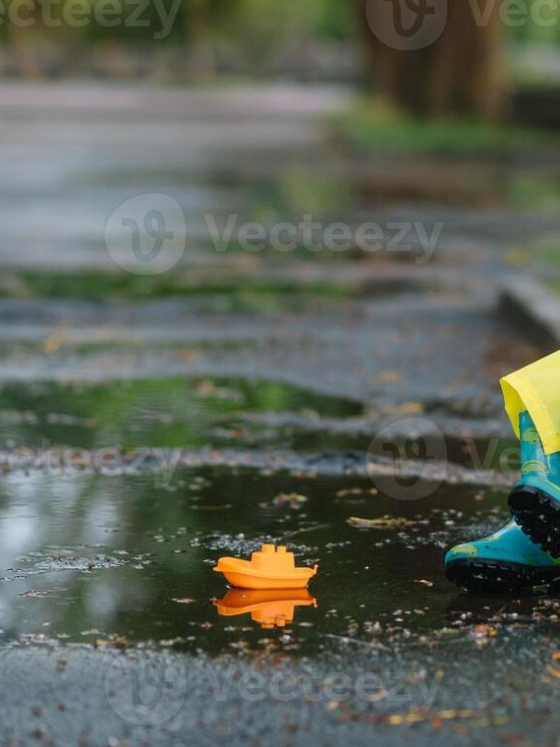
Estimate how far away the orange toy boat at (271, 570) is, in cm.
410.9
